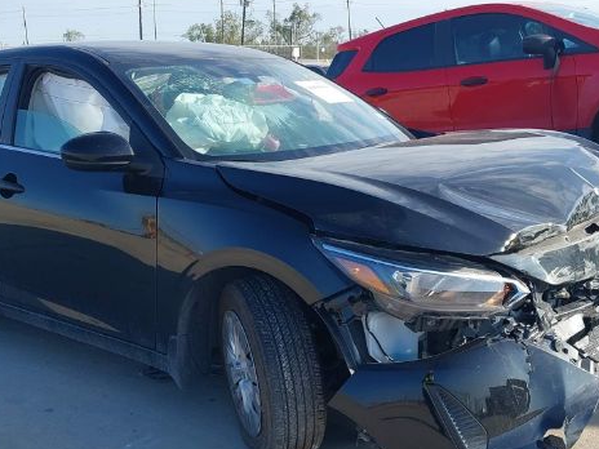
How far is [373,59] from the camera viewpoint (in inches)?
368

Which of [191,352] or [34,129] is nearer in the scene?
[191,352]

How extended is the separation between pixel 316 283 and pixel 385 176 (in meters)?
0.58

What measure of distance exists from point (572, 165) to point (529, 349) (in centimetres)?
113

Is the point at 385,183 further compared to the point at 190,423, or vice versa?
the point at 190,423

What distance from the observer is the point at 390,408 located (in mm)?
3161

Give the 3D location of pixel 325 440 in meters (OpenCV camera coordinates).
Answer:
(0.11, 0.90, 3.95)

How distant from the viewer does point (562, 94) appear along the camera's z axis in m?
8.16

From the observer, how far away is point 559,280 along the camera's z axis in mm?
3464

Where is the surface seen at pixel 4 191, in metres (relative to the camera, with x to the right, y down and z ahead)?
(-1.46, -0.16, 4.73)

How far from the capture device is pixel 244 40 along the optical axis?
53.5 metres

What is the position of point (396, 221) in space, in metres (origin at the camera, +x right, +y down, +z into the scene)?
(0.33, -0.01, 3.33)

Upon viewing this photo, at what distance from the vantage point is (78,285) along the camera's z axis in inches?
174

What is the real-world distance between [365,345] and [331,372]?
39 centimetres

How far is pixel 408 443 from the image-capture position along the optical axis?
10.3ft

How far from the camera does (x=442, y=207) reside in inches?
135

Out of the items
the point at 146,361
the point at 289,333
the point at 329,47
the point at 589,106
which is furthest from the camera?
the point at 329,47

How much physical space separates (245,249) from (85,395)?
1.49 m

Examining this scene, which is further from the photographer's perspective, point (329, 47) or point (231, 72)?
point (329, 47)

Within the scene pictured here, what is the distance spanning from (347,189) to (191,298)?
843 millimetres

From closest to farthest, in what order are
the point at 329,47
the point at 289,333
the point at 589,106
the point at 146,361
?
the point at 289,333, the point at 146,361, the point at 589,106, the point at 329,47

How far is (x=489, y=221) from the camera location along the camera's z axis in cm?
339

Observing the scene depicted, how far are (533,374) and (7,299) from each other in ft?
9.40
